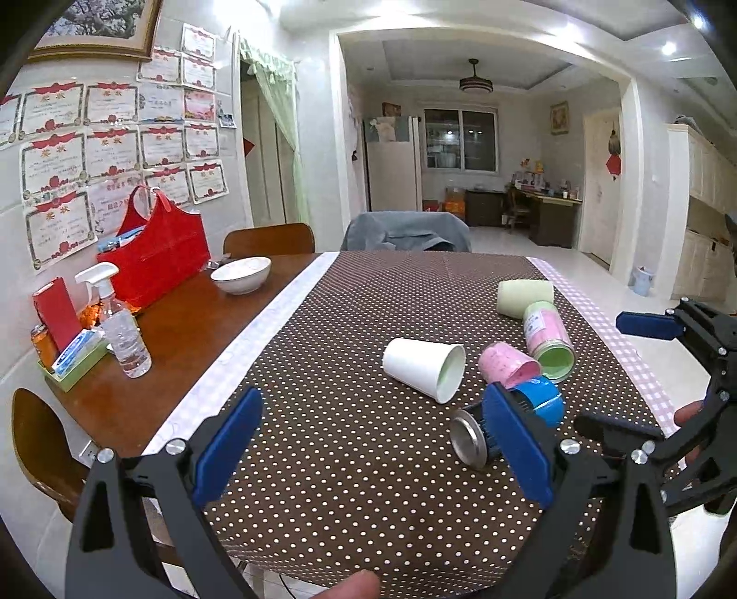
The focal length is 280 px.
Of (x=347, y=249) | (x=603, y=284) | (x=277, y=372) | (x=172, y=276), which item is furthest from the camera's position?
(x=603, y=284)

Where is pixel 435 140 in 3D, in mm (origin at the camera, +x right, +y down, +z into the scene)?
(1146, -2934, 4213)

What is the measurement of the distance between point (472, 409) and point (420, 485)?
0.088 meters

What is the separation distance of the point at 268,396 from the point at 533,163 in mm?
5375

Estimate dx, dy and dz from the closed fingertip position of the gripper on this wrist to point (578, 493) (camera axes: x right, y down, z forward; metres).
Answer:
(0.053, 0.012, -0.085)

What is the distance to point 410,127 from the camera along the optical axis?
322.6 centimetres

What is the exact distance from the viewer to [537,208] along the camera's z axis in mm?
3273

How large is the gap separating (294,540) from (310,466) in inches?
3.38

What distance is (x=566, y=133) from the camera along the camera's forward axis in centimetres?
280.9

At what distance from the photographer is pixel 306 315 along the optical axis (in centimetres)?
55.1

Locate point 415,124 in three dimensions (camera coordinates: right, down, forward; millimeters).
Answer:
(608, -2481, 3202)

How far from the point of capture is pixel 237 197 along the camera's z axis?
1423 millimetres

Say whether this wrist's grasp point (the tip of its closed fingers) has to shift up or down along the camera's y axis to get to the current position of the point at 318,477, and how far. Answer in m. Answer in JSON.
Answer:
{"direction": "down", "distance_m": 0.134}

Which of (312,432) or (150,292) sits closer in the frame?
(312,432)

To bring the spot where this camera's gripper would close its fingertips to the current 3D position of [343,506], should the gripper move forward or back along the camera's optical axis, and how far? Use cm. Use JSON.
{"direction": "forward", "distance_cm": 8.5}

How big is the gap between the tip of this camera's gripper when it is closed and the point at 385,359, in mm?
227

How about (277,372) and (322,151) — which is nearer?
(277,372)

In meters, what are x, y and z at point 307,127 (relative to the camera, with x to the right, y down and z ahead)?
(-0.553, -1.584, 2.071)

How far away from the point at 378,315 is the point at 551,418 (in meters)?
0.362

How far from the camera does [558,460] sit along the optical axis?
6.2cm

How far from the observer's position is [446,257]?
80.5 centimetres

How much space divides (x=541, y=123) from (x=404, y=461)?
17.957ft

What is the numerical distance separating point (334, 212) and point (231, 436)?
253.2 cm

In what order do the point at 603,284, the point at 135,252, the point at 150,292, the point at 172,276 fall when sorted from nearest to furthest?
the point at 135,252, the point at 150,292, the point at 172,276, the point at 603,284

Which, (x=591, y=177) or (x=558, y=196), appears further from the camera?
(x=558, y=196)

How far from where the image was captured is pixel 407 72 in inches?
124.28

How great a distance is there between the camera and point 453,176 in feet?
14.600
